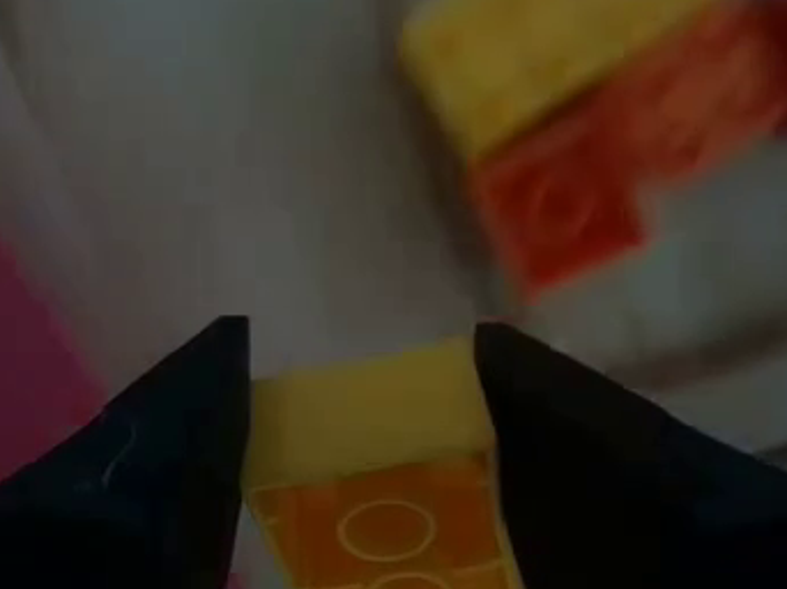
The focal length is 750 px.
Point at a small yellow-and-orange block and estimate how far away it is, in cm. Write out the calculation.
Pixel: (367, 419)
Endpoints: (260, 527), (495, 481)
Apparent size = sqrt((495 - 260)^2 + (527 - 481)^2) = 239 px
Real size ≈ 3.0 cm
Distance = focal length * real size / apparent size = 750 * 3.0 / 239 = 9.4 cm
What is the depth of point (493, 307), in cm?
19.3
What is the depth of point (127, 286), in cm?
19.2
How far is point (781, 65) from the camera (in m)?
0.16
